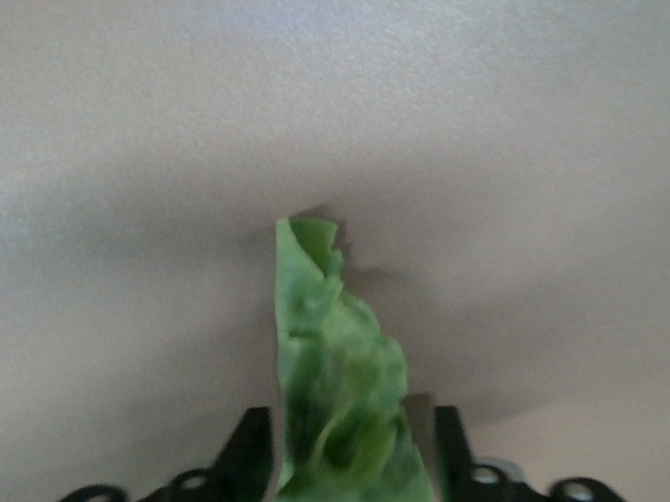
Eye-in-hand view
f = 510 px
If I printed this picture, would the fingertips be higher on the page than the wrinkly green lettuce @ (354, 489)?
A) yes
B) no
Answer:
A
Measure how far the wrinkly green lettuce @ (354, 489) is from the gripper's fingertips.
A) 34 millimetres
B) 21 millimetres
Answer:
A
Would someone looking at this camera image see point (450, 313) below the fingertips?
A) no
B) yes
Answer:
A
